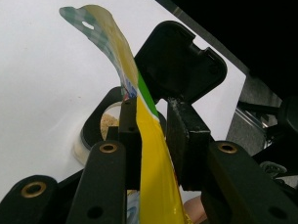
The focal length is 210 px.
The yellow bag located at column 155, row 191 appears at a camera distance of 66 millimeters.
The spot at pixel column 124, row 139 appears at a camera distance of 86 millimeters.
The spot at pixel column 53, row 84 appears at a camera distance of 267 millimeters.
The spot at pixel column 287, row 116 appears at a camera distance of 352 millimeters.
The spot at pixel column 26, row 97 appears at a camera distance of 247 millimeters.
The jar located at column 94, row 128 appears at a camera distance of 191 millimeters.
